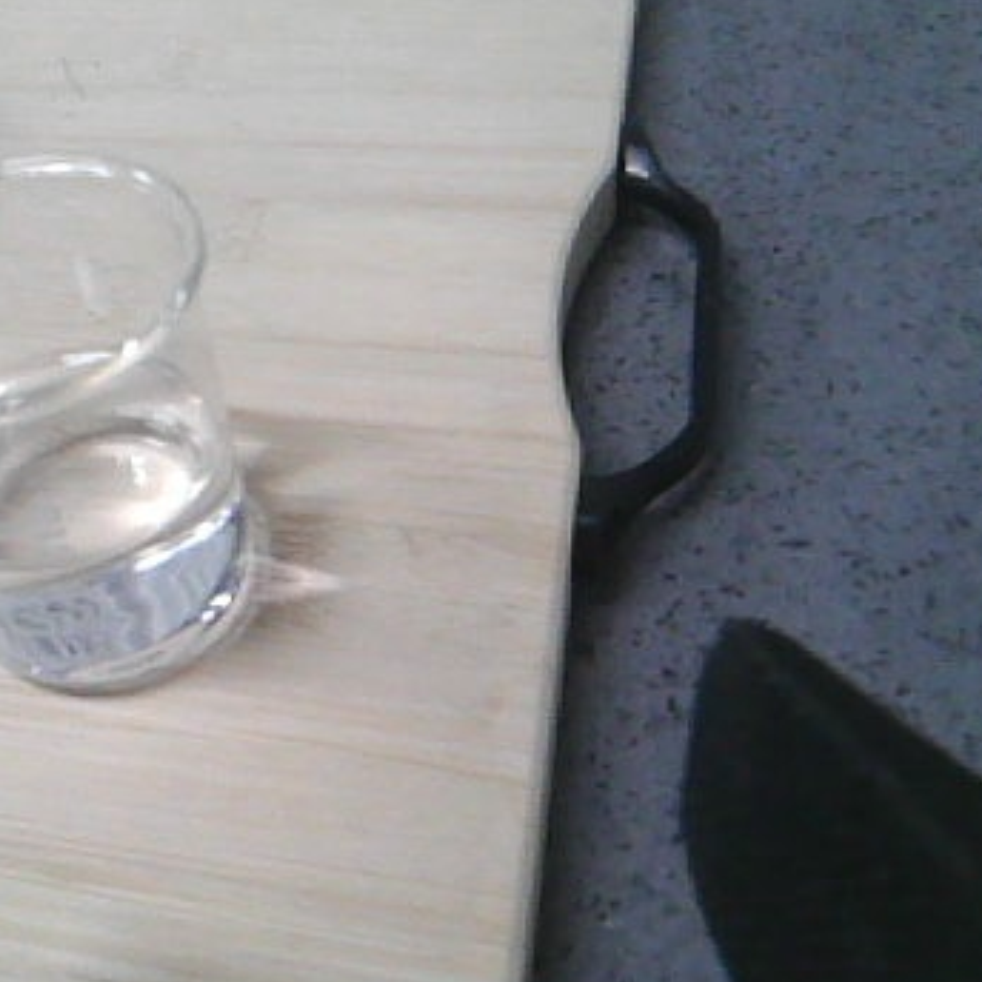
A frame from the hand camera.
[request] how far do the fingers have to go forward to get to the black handle at pixel x=620, y=492
(A) 4 inches
(B) 2 inches
(C) 7 inches
(D) 1 inch
[reply] (A)
[request] Work out how far left or right the black handle at pixel x=620, y=492 is from the claw.
(A) 2 inches left
(B) 2 inches right
[reply] (B)
